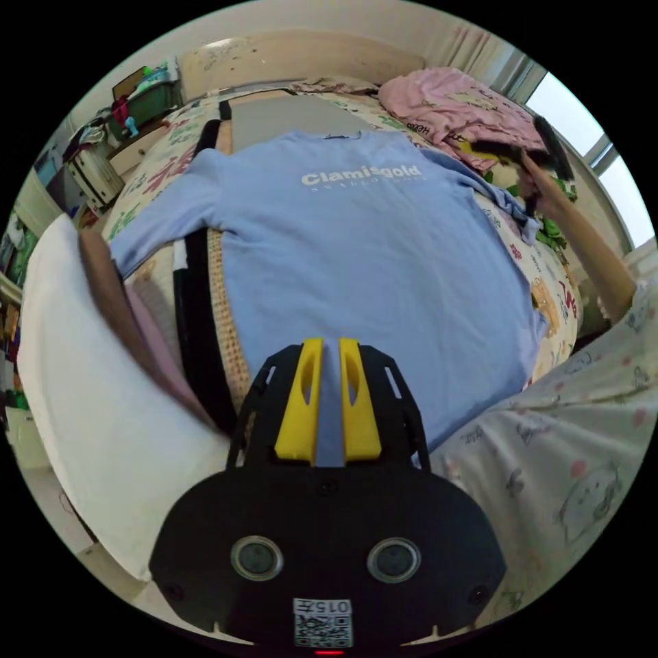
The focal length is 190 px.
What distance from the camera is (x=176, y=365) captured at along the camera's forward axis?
21.0 cm

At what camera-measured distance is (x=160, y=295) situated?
232 millimetres

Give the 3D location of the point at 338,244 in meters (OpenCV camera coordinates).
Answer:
(0.011, -0.137, 0.270)

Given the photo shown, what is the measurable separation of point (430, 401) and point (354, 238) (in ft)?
0.88

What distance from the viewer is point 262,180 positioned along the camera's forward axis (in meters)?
0.29

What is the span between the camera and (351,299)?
0.26 m

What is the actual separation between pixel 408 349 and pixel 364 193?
29.9 cm

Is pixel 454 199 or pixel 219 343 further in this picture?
pixel 454 199

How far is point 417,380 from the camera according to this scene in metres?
0.24

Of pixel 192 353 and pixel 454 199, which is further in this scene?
pixel 454 199

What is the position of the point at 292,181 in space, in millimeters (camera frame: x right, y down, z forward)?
(-74, -294, 294)

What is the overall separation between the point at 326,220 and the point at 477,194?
1.938ft

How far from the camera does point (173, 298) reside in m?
0.23

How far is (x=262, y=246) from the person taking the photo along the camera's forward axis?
25.7cm

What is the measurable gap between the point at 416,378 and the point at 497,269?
1.123 ft

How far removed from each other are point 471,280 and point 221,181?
52.6cm

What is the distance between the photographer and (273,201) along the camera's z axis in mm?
277

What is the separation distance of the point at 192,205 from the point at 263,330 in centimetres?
28.7

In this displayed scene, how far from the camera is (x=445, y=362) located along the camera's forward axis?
0.25 meters

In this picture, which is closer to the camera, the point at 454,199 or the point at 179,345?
the point at 179,345

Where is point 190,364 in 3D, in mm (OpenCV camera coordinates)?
(-189, 39, 216)
